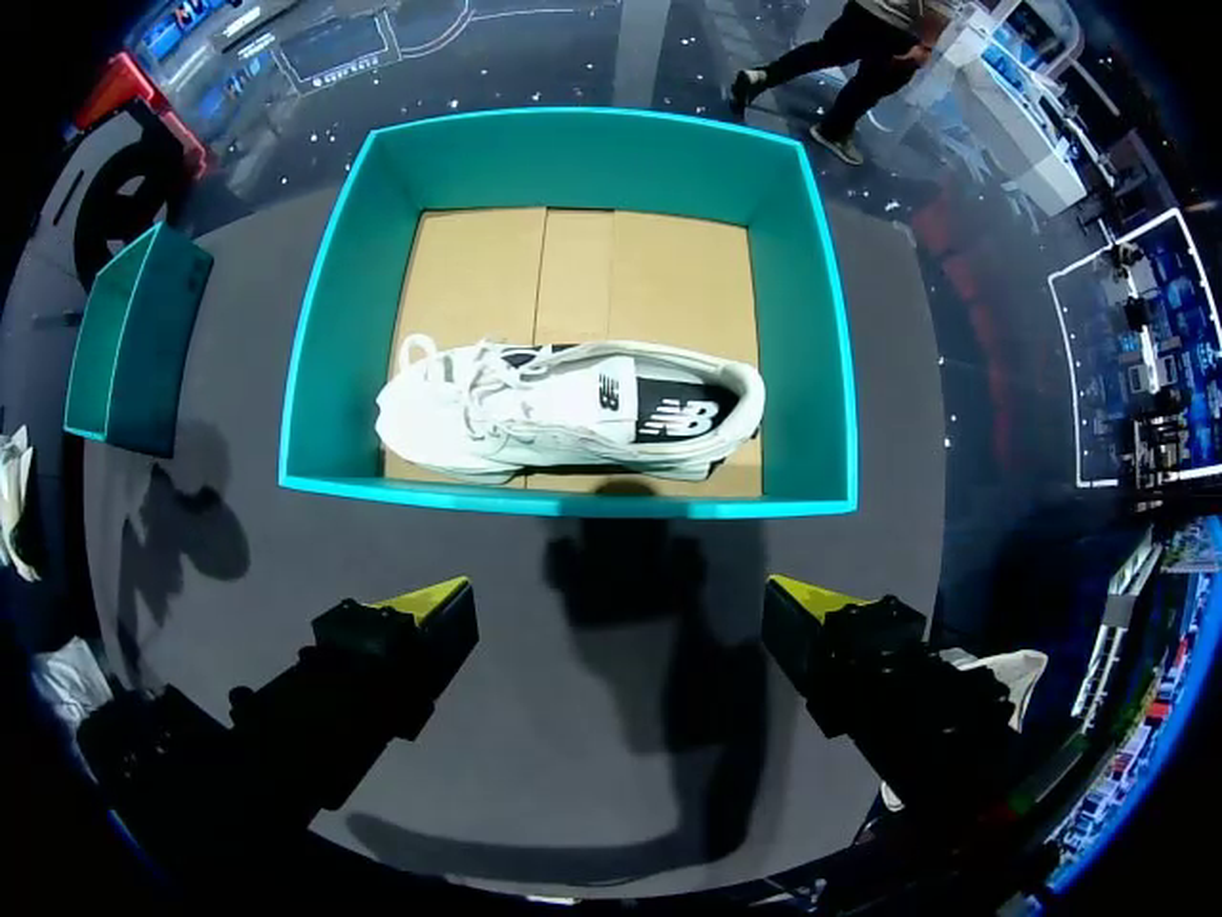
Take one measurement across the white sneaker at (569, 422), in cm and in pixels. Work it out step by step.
Physical size ≈ 7.5 cm
Edge pixels: (568, 464), (572, 346)
Size in the image = √((572 - 568)² + (464 - 346)²) = 118 px
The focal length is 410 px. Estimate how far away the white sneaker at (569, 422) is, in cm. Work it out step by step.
Depth = focal length · physical size / size in the image = 410 · 7.5 / 118 = 26.1 cm
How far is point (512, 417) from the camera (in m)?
0.25
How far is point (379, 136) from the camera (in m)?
0.23
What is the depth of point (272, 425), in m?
0.33
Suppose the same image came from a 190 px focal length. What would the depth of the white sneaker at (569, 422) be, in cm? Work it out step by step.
Depth = focal length · physical size / size in the image = 190 · 7.5 / 118 = 12.1 cm
